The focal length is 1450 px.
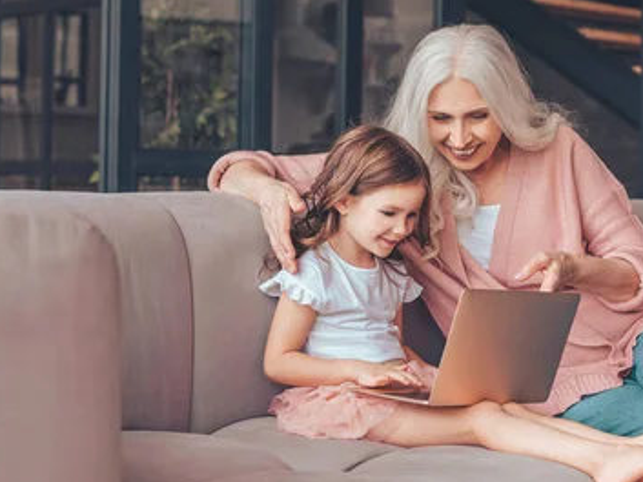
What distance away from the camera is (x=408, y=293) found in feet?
8.77

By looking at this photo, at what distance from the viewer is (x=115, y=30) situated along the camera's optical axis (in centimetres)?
458

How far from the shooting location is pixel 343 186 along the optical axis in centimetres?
246

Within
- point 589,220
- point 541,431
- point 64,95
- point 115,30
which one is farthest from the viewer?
point 64,95

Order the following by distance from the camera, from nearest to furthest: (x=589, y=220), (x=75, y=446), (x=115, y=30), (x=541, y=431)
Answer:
(x=75, y=446), (x=541, y=431), (x=589, y=220), (x=115, y=30)

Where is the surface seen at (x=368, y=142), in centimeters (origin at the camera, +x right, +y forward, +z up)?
(8, 248, 17)

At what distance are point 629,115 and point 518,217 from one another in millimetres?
3613

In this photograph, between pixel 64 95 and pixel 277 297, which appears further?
pixel 64 95

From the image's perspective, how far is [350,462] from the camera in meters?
2.22

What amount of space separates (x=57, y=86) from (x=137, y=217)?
17.6 ft

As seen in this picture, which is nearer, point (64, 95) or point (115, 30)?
point (115, 30)

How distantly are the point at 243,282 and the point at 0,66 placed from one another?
5.84m

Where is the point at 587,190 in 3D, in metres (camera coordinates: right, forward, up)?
(0.51, 2.75, 0.10)

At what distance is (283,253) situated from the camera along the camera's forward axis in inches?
99.5

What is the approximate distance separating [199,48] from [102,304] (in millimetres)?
3395

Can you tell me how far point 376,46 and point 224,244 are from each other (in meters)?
2.81

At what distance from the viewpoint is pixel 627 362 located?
8.60 feet

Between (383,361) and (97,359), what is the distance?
1.14 meters

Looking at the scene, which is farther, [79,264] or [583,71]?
[583,71]

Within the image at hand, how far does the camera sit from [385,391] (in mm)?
2345

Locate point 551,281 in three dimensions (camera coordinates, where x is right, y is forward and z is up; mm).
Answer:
(385, 2425, -67)

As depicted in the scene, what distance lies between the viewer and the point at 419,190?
2.48 meters

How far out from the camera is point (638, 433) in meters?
2.42
